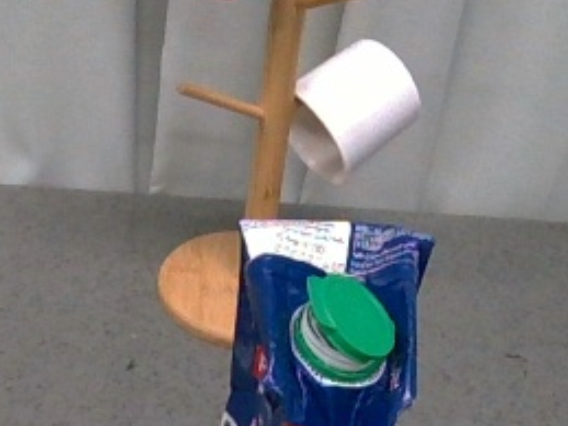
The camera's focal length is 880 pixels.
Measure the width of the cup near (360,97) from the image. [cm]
8.4 cm or so.
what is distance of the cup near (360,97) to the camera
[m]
Maybe 0.526 m.
